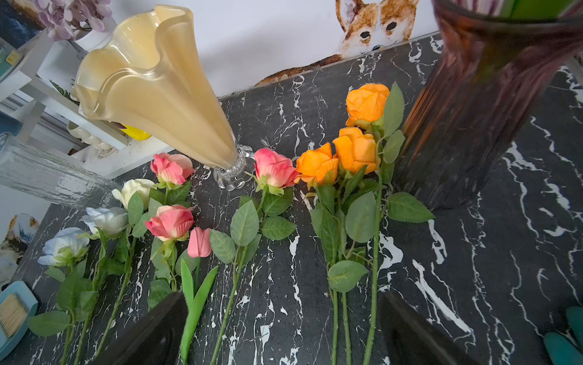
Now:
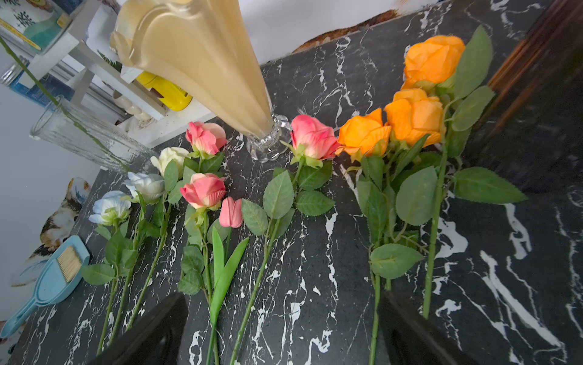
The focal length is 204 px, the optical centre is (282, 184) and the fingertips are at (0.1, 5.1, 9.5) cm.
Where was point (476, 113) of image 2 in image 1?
[396, 150]
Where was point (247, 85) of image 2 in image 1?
[210, 125]
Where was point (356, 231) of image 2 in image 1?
[316, 251]
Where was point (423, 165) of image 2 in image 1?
[365, 190]
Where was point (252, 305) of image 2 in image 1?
[223, 333]
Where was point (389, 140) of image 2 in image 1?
[338, 169]
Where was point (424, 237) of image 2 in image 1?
[370, 252]
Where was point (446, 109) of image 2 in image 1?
[379, 143]
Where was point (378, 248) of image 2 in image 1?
[334, 265]
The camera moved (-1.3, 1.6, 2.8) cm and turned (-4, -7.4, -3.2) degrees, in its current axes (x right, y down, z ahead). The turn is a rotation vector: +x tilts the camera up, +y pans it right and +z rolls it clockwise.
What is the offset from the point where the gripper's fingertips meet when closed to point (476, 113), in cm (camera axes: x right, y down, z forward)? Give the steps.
Same point in image 1: (396, 150)
Lens distortion: small
Without the rotation = (396, 150) rotated by (4, 7.4, 3.2) degrees = (438, 139)
Shift in x = 438 - 476 = -38 px
Pixels from centre = 438 - 282 = 156 px
Depth = (focal length * move right - pixels from centre * move ahead) / shift = (204 * (-1.3) - 156 * 2.8) / (-38) = (-265.2 - 436.8) / (-38) = -702 / (-38) = 18.5 cm
Right of the camera ≈ 17.6 cm
Down from the camera ≈ -6.1 cm
Offset = (right, down, depth) - fingertips = (17.6, -6.1, 18.5) - (0.1, 5.1, 9.5) = (17.5, -11.2, 9.0) cm
Would the fingertips close on that exact spot? no
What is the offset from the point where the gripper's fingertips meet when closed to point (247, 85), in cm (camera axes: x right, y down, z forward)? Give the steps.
Same point in image 1: (210, 125)
Lens distortion: small, but non-square pixels can throw off triangulation
Depth by eye ≈ 24.9 cm
Right of the camera ≈ -4.3 cm
Down from the camera ≈ -11.3 cm
Offset = (right, down, depth) - fingertips = (-4.3, -11.3, 24.9) - (0.1, 5.1, 9.5) = (-4.4, -16.4, 15.4) cm
Would the fingertips close on that exact spot? no
